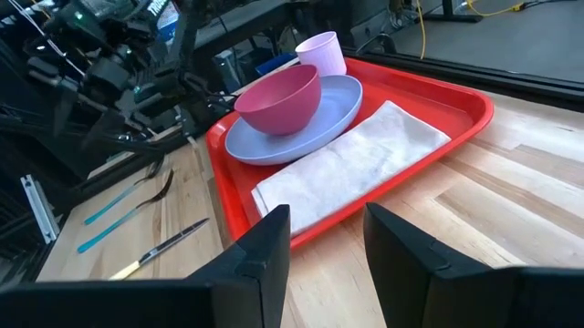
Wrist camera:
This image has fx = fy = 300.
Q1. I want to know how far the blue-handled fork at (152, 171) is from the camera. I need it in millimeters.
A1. 630 millimeters

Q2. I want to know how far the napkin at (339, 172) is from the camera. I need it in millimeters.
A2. 369 millimeters

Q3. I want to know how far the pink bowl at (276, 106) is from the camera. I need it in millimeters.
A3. 422 millimeters

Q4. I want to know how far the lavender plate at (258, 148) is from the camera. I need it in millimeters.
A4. 499 millimeters

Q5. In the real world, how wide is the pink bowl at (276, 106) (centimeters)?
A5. 12.8 centimeters

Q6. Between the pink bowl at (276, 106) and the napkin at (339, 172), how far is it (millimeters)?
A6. 135 millimeters

